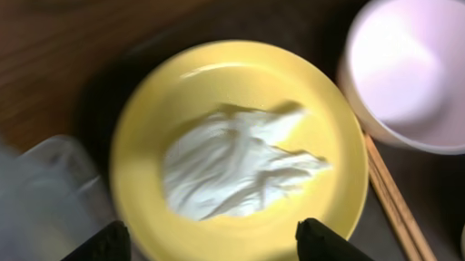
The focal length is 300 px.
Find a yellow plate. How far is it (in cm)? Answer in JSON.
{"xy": [227, 254], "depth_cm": 21.6}
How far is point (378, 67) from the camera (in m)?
0.245
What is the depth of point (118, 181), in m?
0.206
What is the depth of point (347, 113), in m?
0.220
